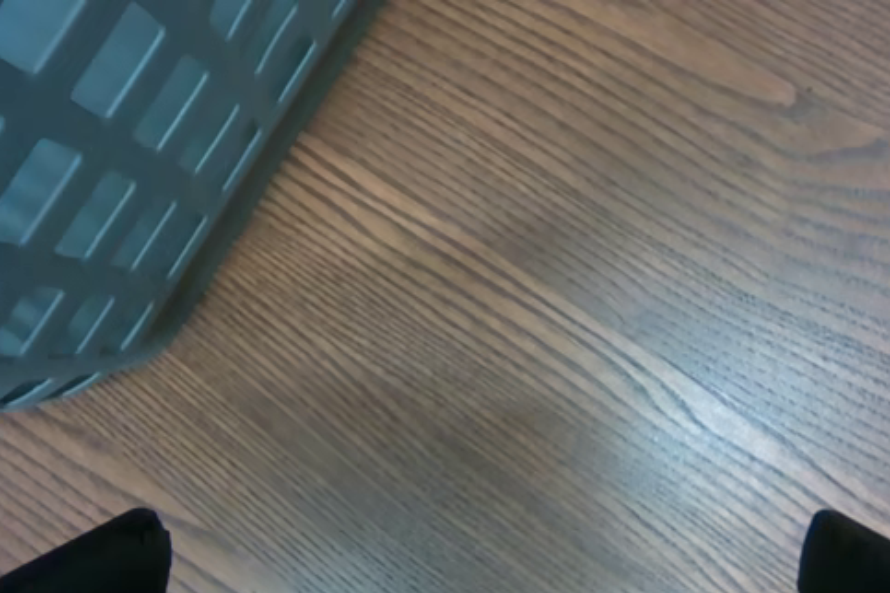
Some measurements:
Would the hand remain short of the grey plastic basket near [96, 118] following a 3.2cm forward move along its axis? Yes
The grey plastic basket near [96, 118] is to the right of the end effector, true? No
